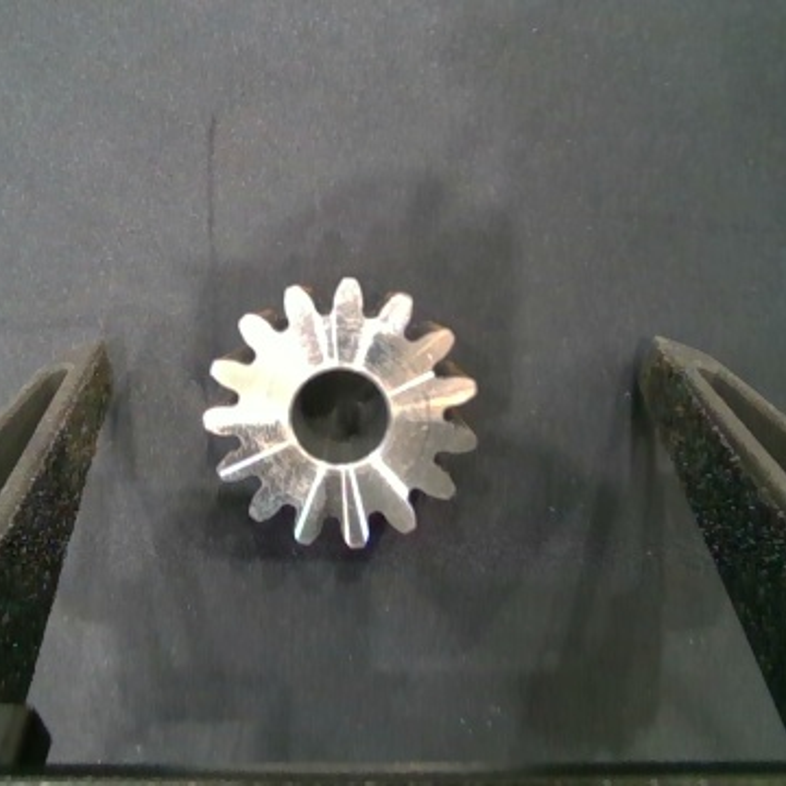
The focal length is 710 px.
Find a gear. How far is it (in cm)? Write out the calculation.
Position in the image: (341, 426)
Endpoints: (208, 412), (448, 412)
Span in the image = 448 - 208 = 240 px
Actual span ≈ 3.6 cm
Distance from the camera = focal length × actual span / span in the image = 710 × 3.6 / 240 = 10.7 cm
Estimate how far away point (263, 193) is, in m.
0.128
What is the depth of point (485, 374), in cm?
13.0
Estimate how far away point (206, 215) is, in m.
0.129
